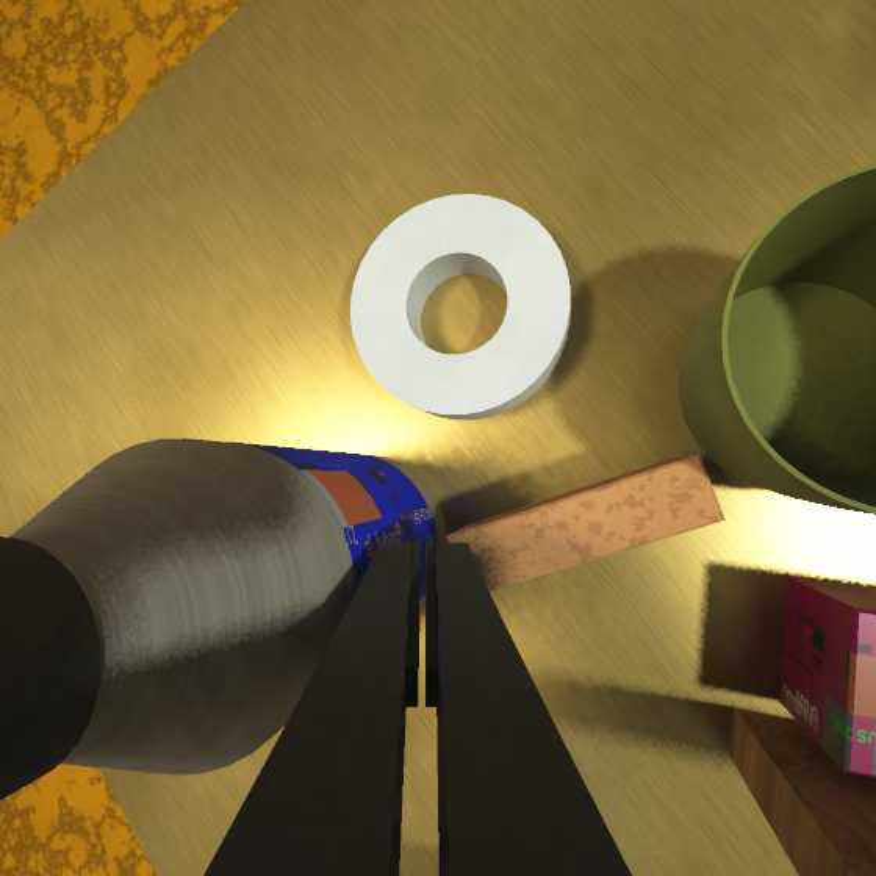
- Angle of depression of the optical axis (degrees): 77
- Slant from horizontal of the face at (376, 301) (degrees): 0
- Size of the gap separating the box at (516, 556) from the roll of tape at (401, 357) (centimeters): 3
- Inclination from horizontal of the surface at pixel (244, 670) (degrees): 61
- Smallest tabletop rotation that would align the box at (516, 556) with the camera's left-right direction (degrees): 19
